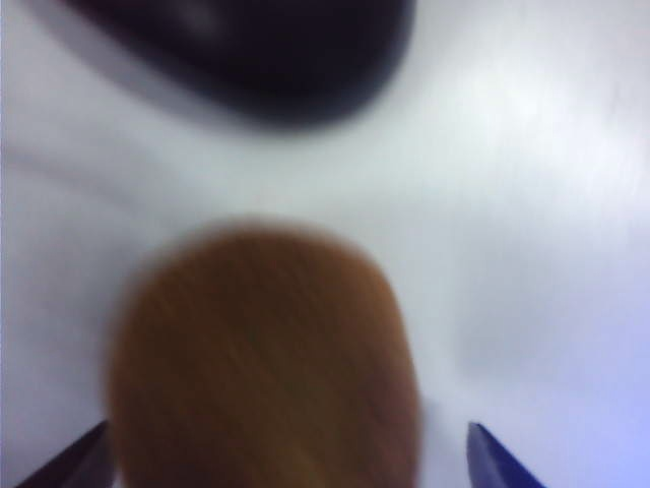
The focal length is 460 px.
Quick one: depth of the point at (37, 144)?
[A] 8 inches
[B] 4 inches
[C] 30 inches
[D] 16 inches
[B]
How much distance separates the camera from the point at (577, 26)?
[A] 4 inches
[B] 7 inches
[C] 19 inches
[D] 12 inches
[A]
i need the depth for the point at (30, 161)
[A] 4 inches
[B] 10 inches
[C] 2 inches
[A]
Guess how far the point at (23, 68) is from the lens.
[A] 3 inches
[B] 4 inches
[B]
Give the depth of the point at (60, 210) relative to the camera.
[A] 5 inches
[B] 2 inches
[A]
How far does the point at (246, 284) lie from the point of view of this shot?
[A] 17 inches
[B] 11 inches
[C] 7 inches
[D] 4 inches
[D]
